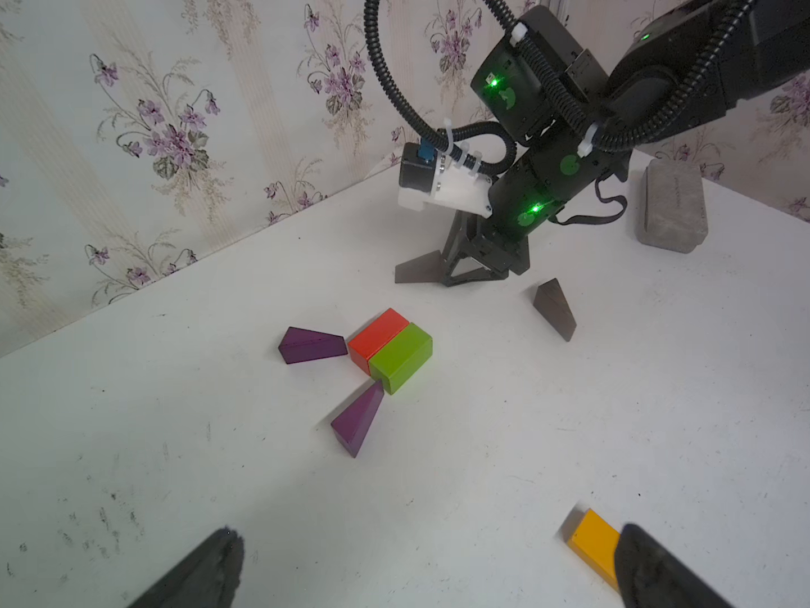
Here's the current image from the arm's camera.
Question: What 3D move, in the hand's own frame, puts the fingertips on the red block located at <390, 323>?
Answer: left 3.7 centimeters, down 7.9 centimeters, forward 28.2 centimeters

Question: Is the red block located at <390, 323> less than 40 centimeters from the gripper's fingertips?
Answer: yes

